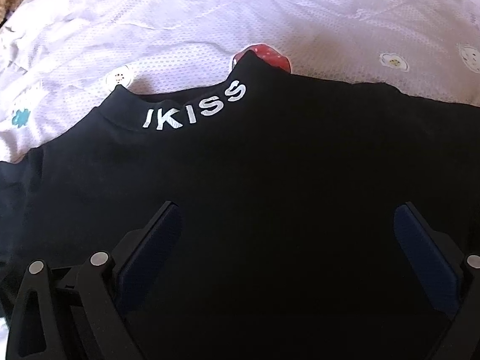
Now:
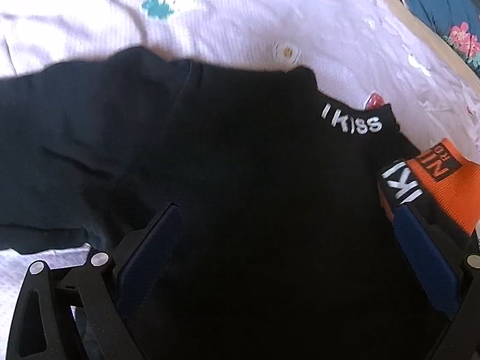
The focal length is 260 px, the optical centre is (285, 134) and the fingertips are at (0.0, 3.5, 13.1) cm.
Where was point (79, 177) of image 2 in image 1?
out of view
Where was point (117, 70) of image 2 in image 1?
out of view
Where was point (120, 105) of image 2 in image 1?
out of view
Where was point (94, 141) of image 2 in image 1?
out of view
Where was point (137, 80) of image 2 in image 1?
[2, 188]
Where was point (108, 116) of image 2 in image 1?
out of view
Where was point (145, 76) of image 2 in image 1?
[7, 182]
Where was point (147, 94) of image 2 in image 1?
[10, 195]
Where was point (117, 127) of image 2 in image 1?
[0, 228]
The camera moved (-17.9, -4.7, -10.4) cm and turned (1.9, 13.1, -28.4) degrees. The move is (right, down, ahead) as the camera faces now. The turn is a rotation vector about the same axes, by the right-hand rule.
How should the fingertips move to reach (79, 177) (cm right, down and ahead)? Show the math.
In image 1: out of view, so can't triangulate
Depth ~ 12.1 cm
Right of the camera ~ -12.7 cm
Down from the camera ~ 2.7 cm
From the fingertips = (right, down, depth) - fingertips = (-12.7, 2.7, 12.1) - (0.0, 3.5, 13.1) = (-12.7, -0.8, -1.0) cm
Would closing now pinch that exact spot? no
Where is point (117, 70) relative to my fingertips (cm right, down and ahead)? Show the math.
In image 1: out of view, so can't triangulate
Depth ~ 15.6 cm
Right of the camera ~ -12.3 cm
Down from the camera ~ -4.6 cm
From the fingertips = (right, down, depth) - fingertips = (-12.3, -4.6, 15.6) - (0.0, 3.5, 13.1) = (-12.3, -8.1, 2.5) cm
Would closing now pinch that exact spot? no
